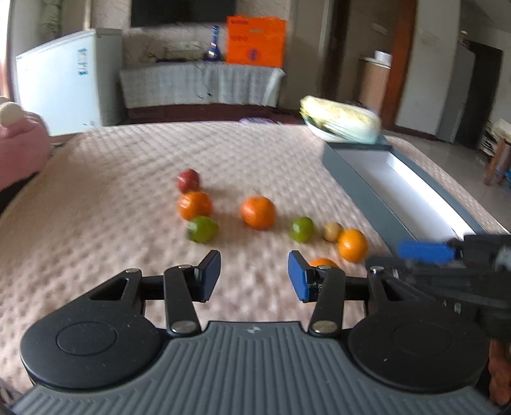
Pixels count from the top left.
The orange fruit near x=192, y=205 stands 3 cm high.
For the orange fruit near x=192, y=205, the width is 4 cm.
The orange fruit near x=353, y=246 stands 3 cm high.
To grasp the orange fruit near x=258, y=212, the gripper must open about 4 cm.
